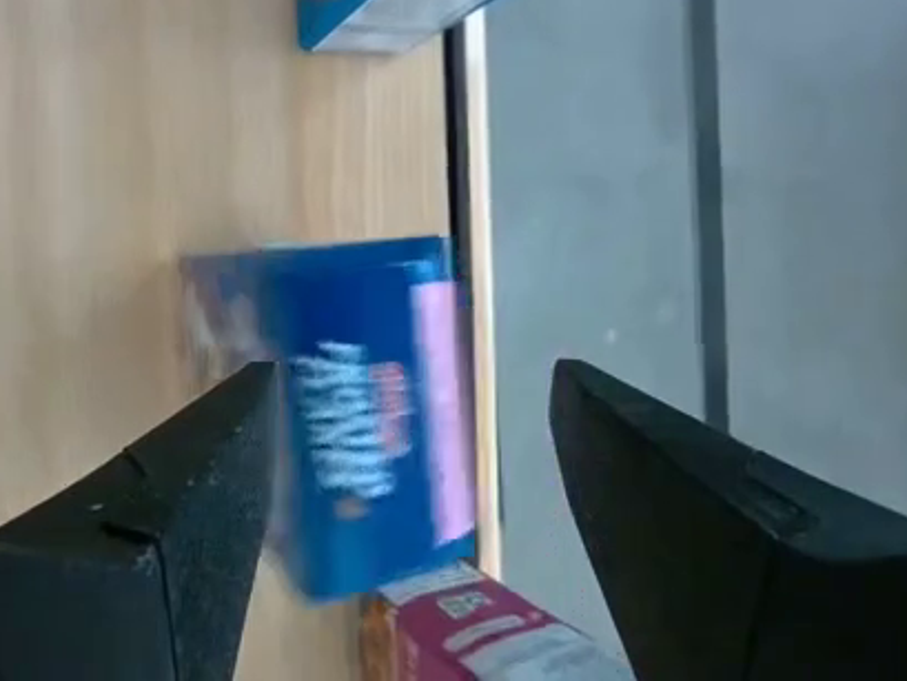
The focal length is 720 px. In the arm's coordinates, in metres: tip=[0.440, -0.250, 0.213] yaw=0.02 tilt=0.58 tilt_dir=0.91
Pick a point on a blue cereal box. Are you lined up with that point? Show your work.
Blue cereal box: at (358, 415)
Where the gripper would land: (345, 385)
Gap right in the picture ~ 0.003 m
Gap up in the picture ~ -0.006 m
Picture right, in the arm's axes = (cos(yaw), sin(yaw)) = (cos(0.02), sin(0.02)) = (1.000, 0.020)
Picture up, in the arm's axes = (-sin(yaw), cos(yaw)) = (-0.020, 1.000)
Move = gap right * picture right + gap up * picture up = 0.003 * (1.000, 0.020) + (-0.006) * (-0.020, 1.000) = (0.003, -0.006) m
Goal = tip + move = (0.440, -0.250) + (0.003, -0.006) = (0.443, -0.256) m
Distance to move = sqrt(0.003**2 + (-0.006)**2) = 0.007 m
Lined up (within 0.02 m)? 0.007 < 0.02, so yes
